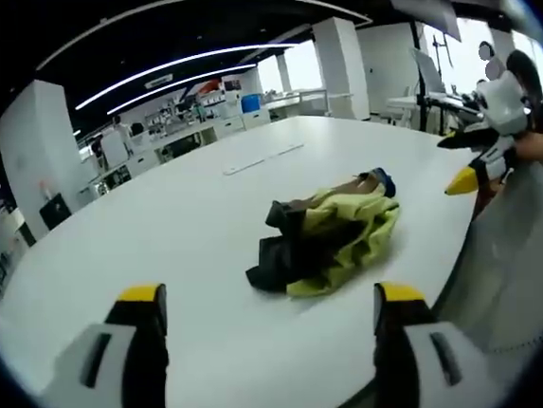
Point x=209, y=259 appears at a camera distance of 30 cm.
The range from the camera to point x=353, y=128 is 78 cm.
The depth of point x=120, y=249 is 37 cm.
